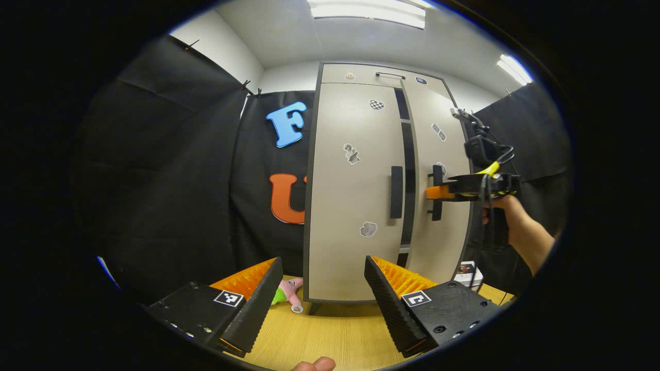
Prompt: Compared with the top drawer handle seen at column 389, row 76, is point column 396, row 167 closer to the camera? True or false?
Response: true

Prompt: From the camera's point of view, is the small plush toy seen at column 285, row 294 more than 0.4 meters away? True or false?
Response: true

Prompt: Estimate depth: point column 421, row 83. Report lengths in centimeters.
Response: About 41.4 centimeters.

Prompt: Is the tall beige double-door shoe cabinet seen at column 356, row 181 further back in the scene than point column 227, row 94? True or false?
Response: false

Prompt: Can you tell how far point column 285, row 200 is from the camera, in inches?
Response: Depth: 33.9 inches.

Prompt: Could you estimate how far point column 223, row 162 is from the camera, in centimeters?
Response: Maybe 71.9 centimeters.

